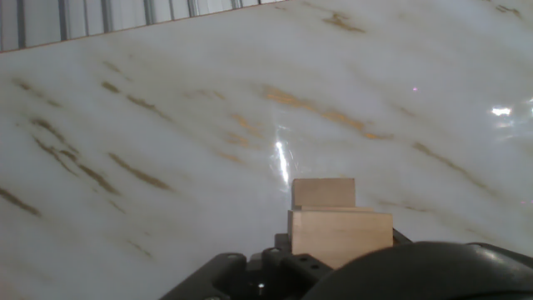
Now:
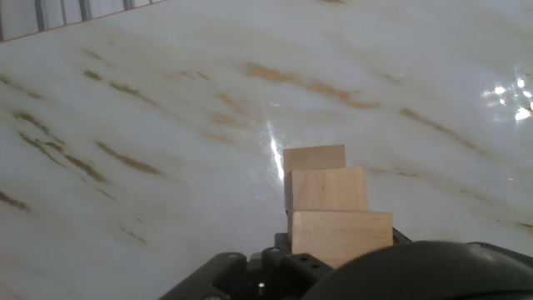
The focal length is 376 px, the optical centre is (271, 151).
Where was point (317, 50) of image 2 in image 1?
[334, 77]
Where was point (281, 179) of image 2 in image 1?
[288, 203]
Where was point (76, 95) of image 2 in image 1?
[93, 105]
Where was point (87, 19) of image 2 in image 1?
[108, 31]
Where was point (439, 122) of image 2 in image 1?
[451, 158]
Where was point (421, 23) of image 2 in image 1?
[440, 58]
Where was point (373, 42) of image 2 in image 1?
[390, 74]
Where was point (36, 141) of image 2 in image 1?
[51, 148]
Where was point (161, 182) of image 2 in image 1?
[171, 198]
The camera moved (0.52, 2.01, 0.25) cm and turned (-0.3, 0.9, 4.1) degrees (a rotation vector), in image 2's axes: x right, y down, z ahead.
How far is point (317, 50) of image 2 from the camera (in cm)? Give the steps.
Same point in image 1: (334, 77)
Lens distortion: small
Without the rotation = (334, 77) rotated by (0.3, -0.9, -4.1) degrees = (323, 71)
Shift in y = 71 − 50 = 21 px
Pixels from centre = 71 − 151 = -80 px
Depth = (focal length × move down − pixels from centre × move ahead) / shift = (376 × 2.01 − (-80) × 0.25) / 21 = (755.76 − (-20)) / 21 = 775.76 / 21 = 36.9 cm
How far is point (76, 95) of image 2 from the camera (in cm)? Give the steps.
Same point in image 1: (93, 105)
Lens distortion: small
Without the rotation = (93, 105) rotated by (0.3, -0.9, -4.1) degrees = (83, 116)
Shift in y = 116 − 95 = 21 px
Pixels from centre = 116 − 151 = -35 px
Depth = (focal length × move down − pixels from centre × move ahead) / shift = (376 × 2.01 − (-35) × 0.25) / 21 = (755.76 − (-8.75)) / 21 = 764.51 / 21 = 36.4 cm
